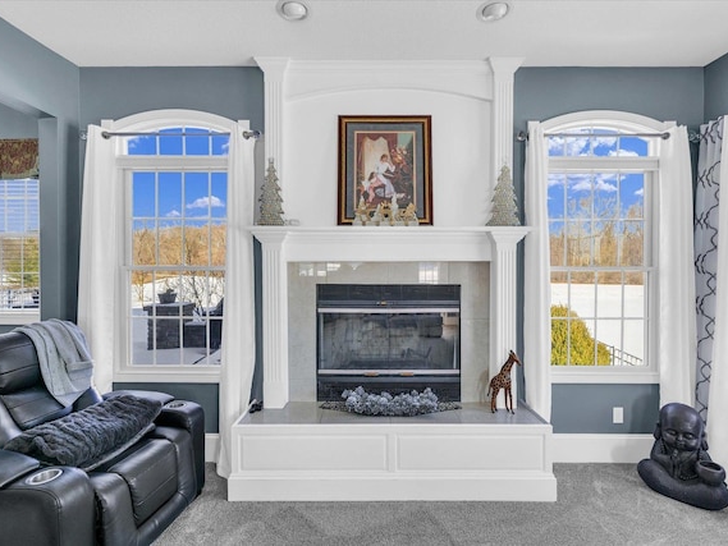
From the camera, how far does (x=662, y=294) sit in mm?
3295

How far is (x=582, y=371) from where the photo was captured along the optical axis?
3477 millimetres

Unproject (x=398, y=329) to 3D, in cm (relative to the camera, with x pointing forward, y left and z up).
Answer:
(353, -25, -41)

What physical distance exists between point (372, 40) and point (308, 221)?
1263mm

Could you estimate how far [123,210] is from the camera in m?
3.58

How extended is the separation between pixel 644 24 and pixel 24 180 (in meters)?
4.66

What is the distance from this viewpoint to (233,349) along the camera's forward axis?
327 centimetres

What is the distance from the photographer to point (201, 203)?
3596 mm

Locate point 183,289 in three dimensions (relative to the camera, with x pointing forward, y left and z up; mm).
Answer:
(3634, 1357, -125)

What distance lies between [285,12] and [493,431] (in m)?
2.73

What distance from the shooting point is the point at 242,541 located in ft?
8.12

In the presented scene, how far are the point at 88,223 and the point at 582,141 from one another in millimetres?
3559

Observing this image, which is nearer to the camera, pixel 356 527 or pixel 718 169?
pixel 356 527

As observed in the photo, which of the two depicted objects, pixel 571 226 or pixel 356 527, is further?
pixel 571 226

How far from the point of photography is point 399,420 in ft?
9.99

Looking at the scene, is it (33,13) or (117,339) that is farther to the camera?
(117,339)

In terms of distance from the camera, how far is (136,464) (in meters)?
2.36

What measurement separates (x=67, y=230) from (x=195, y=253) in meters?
0.87

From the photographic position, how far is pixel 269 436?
2.96m

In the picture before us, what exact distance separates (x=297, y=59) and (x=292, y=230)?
120 centimetres

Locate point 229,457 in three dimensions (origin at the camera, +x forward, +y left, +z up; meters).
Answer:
(3.26, 0.91, -1.25)
